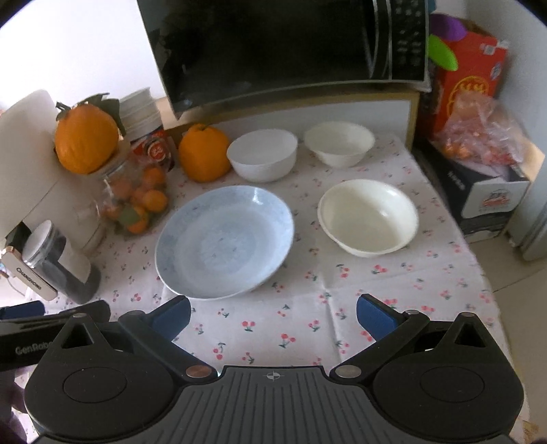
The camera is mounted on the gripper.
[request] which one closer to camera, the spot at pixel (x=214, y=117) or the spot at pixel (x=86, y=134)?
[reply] spot at pixel (x=86, y=134)
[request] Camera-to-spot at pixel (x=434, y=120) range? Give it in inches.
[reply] 21.0
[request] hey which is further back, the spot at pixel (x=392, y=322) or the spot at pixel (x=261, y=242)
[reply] spot at pixel (x=261, y=242)
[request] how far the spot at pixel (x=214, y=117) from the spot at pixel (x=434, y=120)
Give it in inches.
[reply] 21.9
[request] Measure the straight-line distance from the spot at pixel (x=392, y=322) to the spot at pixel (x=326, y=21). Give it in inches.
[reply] 16.2
